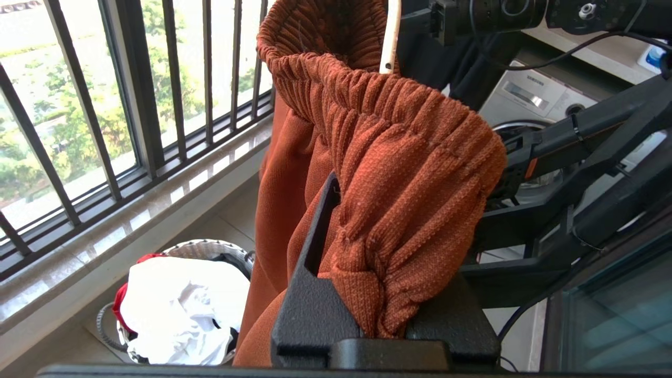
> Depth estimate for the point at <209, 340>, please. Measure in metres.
0.88
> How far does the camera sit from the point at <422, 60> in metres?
0.81
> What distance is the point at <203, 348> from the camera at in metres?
0.87
